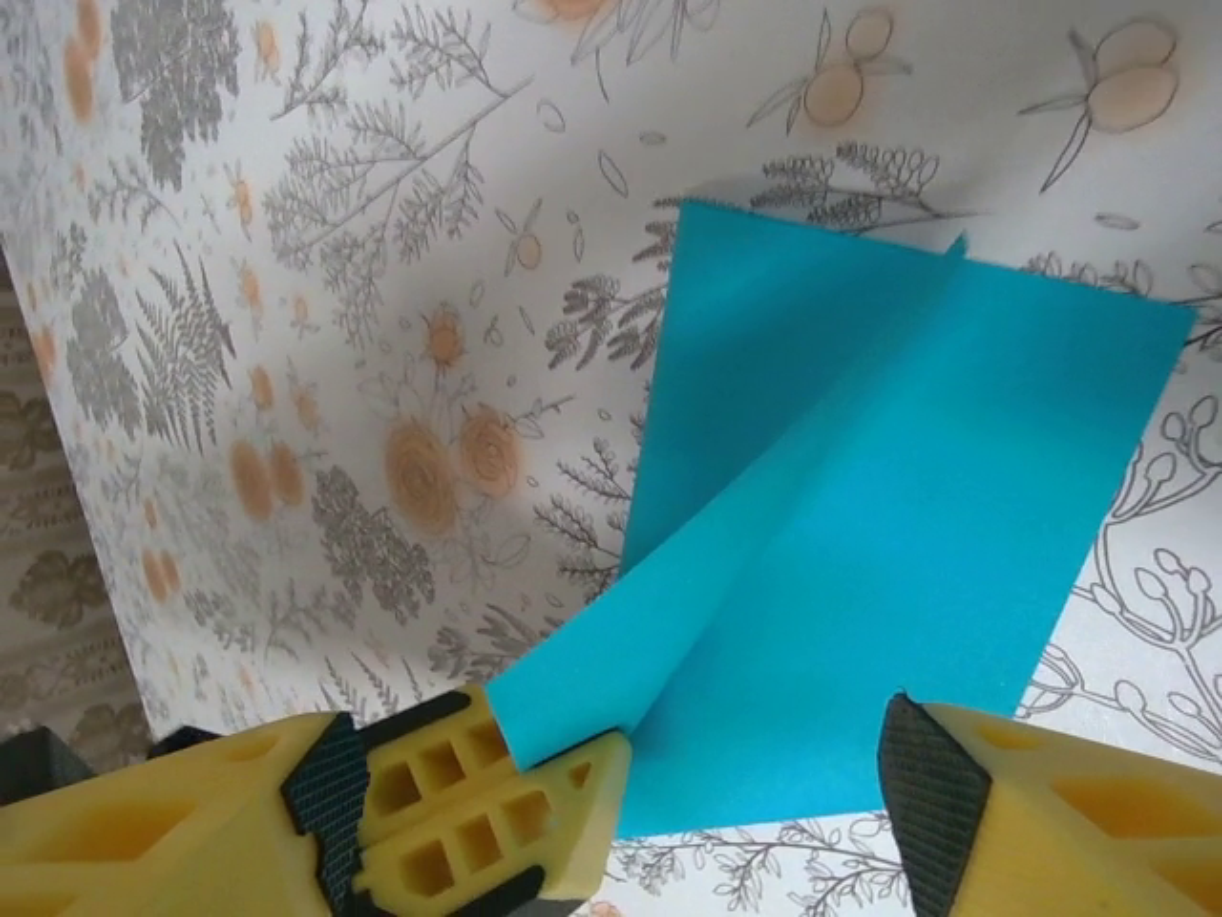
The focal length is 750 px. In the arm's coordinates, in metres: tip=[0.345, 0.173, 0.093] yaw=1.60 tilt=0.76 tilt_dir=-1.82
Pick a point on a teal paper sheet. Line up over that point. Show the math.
Teal paper sheet: pixel (892, 430)
Spot straight below the gripper: (883, 561)
Gap right in the image ≈ 0.001 m
Gap up in the image ≈ 0.027 m
Image right, in the arm's axes = (cos(yaw), sin(yaw)) = (cos(1.60), sin(1.60)) = (-0.029, 1.000)
Image up, in the arm's axes = (-sin(yaw), cos(yaw)) = (-1.000, -0.029)
Move = gap right × image right + gap up × image up = 0.001 × (-0.029, 1.000) + 0.027 × (-1.000, -0.029) = (-0.027, 0.000) m
Goal = tip + move = (0.345, 0.173) + (-0.027, 0.000) = (0.318, 0.173) m
Length of the move = √((-0.027)² + 0.000²) = 0.027 m
Lined up to begin with (within 0.02 m)? 0.027 ≥ 0.02, so no
